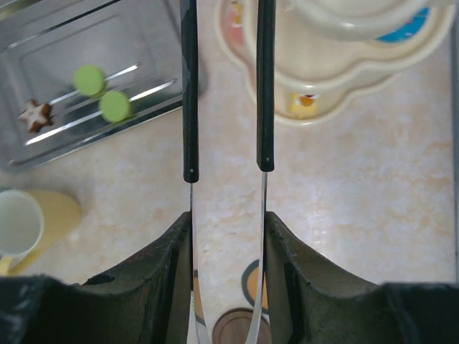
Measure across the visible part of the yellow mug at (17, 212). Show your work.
Real size ≈ 8.8 cm
Edge pixels: (0, 192), (47, 248)
Size in the image = √((47 - 0)² + (248 - 192)²) = 73 px
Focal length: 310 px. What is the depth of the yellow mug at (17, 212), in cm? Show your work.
Distance from the camera = focal length × real size / size in the image = 310 × 8.8 / 73 = 37.4 cm
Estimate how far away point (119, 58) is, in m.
0.470
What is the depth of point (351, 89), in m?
0.435
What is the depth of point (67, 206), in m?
0.436
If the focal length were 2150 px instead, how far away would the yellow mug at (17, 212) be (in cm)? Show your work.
Distance from the camera = focal length × real size / size in the image = 2150 × 8.8 / 73 = 259.2 cm
